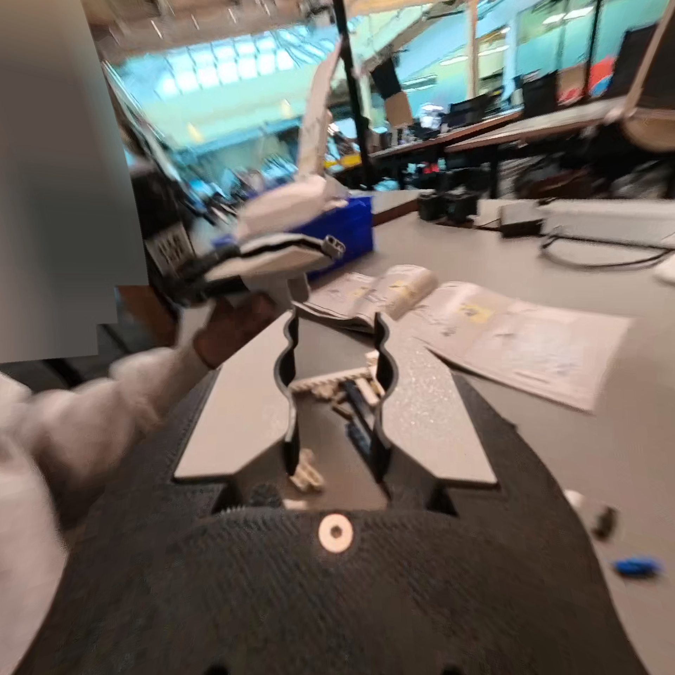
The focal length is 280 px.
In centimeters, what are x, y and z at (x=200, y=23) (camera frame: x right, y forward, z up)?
(-211.6, 436.5, 484.7)

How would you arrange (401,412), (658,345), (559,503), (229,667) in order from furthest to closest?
(658,345) → (401,412) → (559,503) → (229,667)

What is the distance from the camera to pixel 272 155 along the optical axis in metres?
4.886

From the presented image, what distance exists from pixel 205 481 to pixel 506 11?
299.32 inches

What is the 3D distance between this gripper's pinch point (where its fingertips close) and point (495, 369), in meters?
0.168

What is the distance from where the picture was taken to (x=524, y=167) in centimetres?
335.6

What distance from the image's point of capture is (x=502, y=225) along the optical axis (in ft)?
1.544

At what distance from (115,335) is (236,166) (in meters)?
4.196

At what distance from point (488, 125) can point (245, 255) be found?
2.604m

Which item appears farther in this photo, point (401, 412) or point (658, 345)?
point (658, 345)

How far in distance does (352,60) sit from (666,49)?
1465mm

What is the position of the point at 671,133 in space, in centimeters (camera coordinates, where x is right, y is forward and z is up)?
(28.2, 23.9, 17.2)

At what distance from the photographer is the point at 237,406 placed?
79 mm

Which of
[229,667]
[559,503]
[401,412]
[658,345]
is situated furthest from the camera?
[658,345]

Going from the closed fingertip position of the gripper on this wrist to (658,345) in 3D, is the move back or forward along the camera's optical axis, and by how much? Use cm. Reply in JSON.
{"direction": "forward", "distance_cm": 6.9}

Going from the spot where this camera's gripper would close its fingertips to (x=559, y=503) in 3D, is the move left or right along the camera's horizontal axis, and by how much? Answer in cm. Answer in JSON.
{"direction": "right", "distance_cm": 4.6}

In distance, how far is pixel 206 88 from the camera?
4.731 meters

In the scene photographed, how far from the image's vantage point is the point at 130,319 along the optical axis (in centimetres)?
289.2

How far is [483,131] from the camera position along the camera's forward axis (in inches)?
89.37

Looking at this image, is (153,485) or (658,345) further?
(658,345)

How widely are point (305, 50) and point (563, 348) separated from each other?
6.908 m

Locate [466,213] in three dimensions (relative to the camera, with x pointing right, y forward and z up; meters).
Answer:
(0.267, 0.586, 0.256)

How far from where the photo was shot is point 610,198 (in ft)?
5.661

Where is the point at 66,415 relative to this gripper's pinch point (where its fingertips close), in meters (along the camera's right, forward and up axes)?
(-0.267, 0.127, -0.092)

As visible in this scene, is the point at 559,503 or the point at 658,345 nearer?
the point at 559,503

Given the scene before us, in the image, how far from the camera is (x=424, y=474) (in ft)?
0.210

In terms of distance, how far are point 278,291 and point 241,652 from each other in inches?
7.76
